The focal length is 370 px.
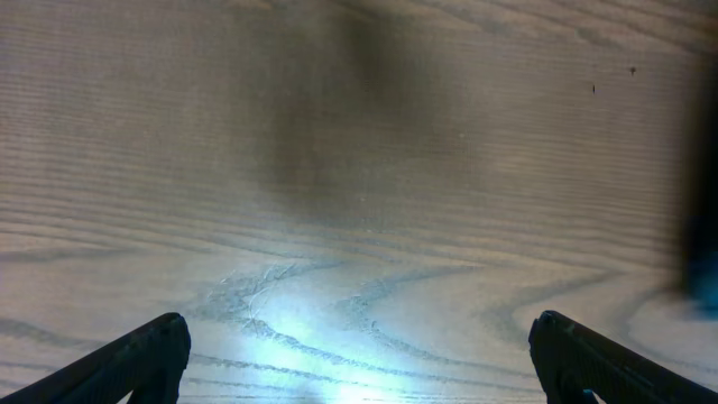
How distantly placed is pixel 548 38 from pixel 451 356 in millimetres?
258

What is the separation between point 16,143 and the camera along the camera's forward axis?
0.803 feet

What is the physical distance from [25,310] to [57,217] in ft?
0.213

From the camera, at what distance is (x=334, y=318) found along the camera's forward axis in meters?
0.263

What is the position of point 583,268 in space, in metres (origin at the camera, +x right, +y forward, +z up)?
(0.174, 0.283, -0.052)

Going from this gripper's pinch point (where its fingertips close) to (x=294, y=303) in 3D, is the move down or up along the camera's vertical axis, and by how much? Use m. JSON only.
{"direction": "down", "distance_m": 0.038}

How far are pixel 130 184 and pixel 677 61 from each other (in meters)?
0.436

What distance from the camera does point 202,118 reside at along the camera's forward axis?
25.8 cm

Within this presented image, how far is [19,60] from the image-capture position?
0.809 ft

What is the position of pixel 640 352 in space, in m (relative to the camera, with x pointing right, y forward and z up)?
(0.220, 0.285, -0.119)

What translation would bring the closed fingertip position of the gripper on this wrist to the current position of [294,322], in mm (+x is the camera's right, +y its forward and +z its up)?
(-47, 165, -52)

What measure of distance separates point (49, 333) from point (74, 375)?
25.1 centimetres

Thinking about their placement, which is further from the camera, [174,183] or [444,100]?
[444,100]

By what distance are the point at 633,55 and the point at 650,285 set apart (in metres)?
0.187

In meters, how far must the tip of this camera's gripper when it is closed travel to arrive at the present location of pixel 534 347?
0.047

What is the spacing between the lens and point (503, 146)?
0.280 m

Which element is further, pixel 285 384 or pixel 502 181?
pixel 502 181

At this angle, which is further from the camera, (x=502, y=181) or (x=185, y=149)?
(x=502, y=181)

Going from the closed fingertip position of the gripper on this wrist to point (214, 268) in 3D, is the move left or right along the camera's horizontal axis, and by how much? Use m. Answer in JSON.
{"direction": "left", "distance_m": 0.103}

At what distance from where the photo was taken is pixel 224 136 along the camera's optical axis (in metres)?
0.259

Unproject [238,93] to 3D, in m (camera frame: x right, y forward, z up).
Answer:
(-0.089, 0.261, 0.078)

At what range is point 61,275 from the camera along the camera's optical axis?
0.804 ft

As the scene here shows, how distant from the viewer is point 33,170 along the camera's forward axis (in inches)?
9.66

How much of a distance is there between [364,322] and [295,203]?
0.100 m

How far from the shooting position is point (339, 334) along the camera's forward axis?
0.263m
